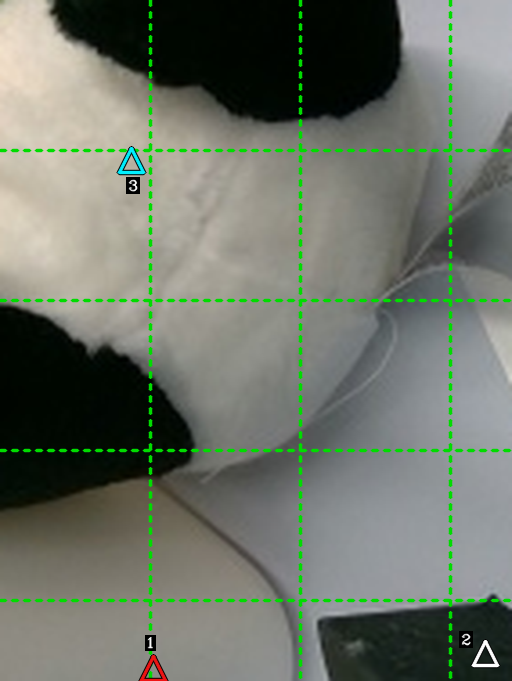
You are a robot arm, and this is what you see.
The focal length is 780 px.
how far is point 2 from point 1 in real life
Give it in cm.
9.3 centimetres.

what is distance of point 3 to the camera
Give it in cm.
14.8 centimetres.

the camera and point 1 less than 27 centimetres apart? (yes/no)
Yes.

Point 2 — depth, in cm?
8.4 centimetres.

